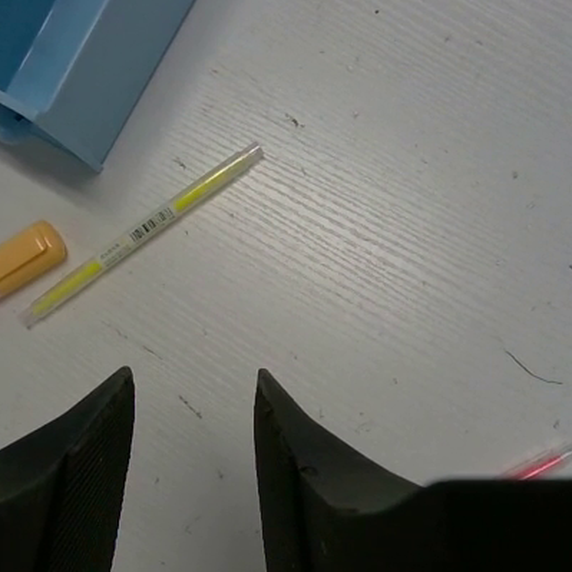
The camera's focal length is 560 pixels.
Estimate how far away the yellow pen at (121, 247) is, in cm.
29.3
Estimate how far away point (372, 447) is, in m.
0.271
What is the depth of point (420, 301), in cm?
27.1
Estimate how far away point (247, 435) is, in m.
0.280
